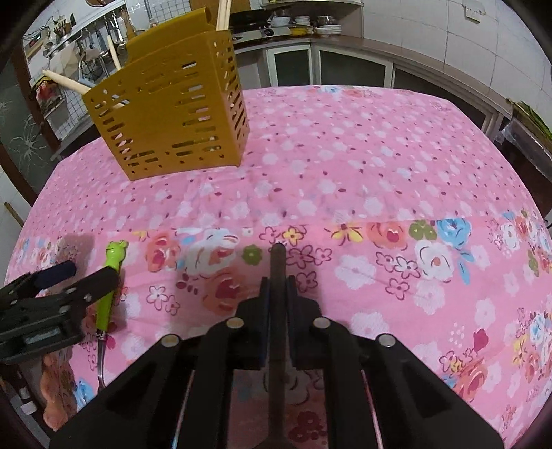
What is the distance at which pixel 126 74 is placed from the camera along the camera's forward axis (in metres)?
0.110

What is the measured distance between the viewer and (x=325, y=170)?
0.588 feet

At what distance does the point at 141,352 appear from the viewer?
0.107 m

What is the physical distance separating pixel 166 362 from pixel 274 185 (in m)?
0.150

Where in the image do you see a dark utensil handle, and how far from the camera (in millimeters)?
(277, 260), 128 millimeters

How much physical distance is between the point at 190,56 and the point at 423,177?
0.229 m

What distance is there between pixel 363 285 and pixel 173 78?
0.677ft

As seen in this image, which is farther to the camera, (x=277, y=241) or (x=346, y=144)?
(x=346, y=144)

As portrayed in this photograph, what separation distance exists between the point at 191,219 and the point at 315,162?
0.120 metres

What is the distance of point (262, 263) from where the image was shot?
0.138 meters

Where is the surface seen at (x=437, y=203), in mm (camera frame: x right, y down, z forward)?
(142, -21, 148)

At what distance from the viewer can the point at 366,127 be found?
0.717 ft

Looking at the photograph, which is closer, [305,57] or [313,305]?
[313,305]

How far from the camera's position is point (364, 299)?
0.381 ft

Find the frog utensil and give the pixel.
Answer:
(114,255)

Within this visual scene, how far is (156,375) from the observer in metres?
0.047

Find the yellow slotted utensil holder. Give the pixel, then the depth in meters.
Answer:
(172, 103), 0.143 meters

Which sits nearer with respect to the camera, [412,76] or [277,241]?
[277,241]

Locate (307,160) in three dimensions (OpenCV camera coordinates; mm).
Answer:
(29, -62, 189)

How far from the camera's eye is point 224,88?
14.7cm
